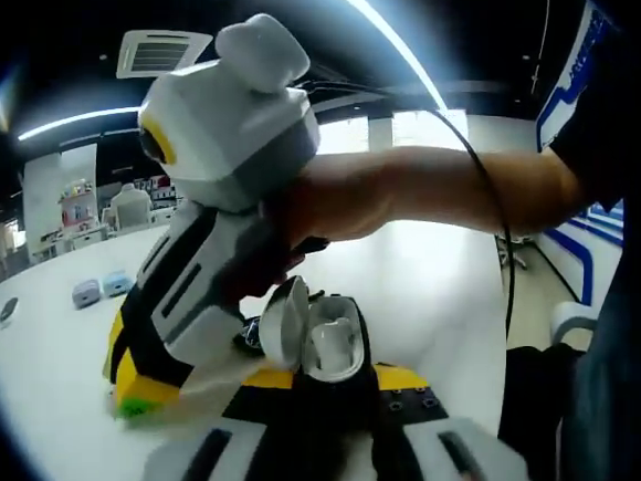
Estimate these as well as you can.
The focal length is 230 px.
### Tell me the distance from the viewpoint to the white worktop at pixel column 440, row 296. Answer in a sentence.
The camera is separated from the white worktop at pixel column 440, row 296 by 7.8 in.

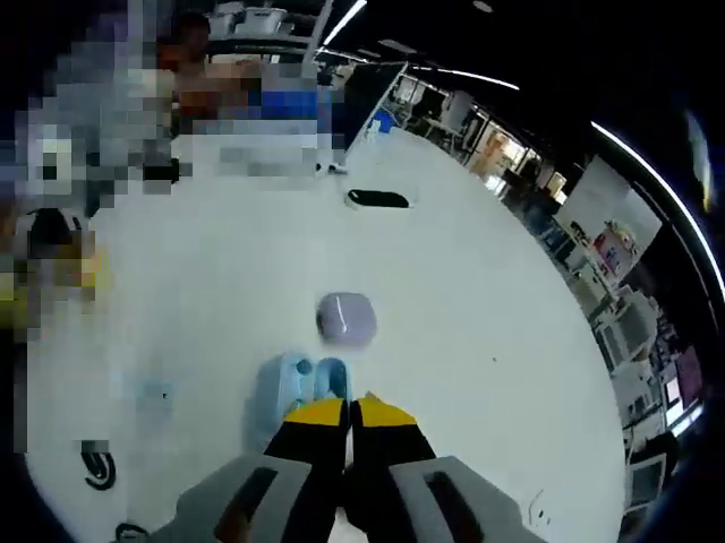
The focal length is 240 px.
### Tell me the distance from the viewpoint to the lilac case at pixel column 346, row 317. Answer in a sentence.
The camera is separated from the lilac case at pixel column 346, row 317 by 8.0 in.

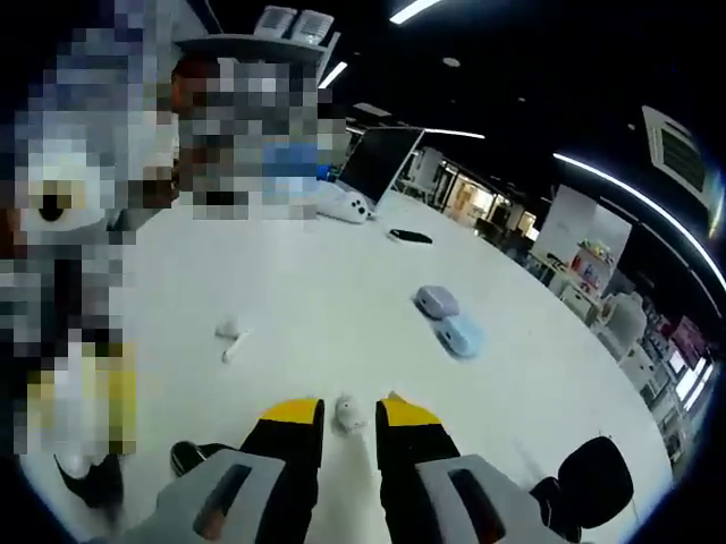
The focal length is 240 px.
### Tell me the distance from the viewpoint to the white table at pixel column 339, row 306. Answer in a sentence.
The camera is separated from the white table at pixel column 339, row 306 by 8.9 in.

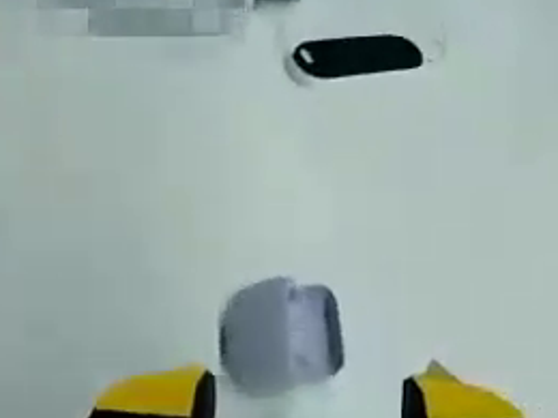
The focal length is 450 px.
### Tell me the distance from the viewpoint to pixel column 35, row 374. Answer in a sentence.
The camera is separated from pixel column 35, row 374 by 7.5 in.

